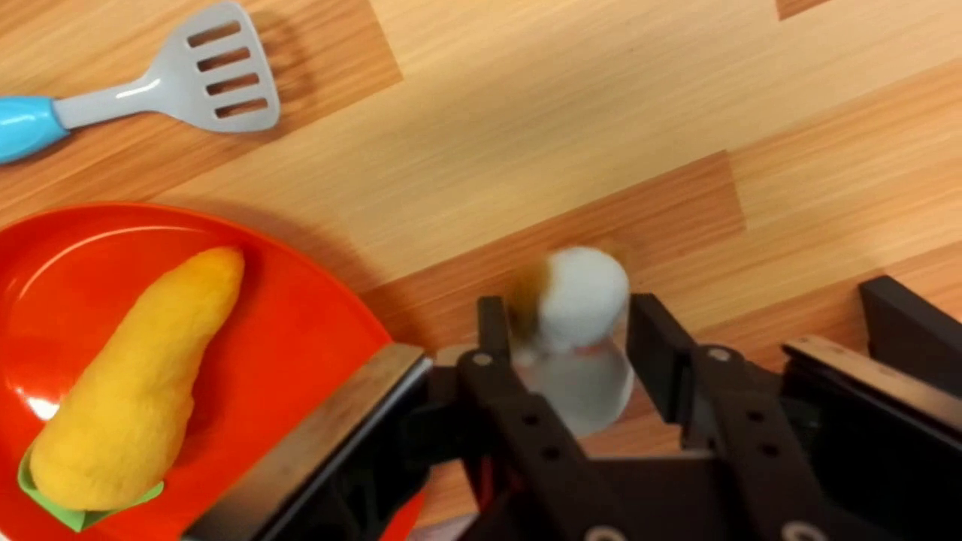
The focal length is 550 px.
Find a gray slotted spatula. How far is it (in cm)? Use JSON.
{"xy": [135, 98], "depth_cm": 17.2}
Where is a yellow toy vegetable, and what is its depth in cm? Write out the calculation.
Location: (132, 391)
Edges: (65, 509), (243, 257)
Size in pixels = sqrt((243 - 65)^2 + (509 - 257)^2) = 309 px
Physical size: about 10.4 cm
Distance = focal length * physical size / size in pixels = 550 * 10.4 / 309 = 18.5 cm
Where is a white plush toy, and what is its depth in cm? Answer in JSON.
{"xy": [584, 297], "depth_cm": 16.0}
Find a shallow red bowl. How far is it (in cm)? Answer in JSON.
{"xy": [286, 337], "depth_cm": 20.6}
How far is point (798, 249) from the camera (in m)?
0.186
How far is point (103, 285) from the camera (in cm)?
19.9
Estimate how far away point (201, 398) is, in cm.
21.8
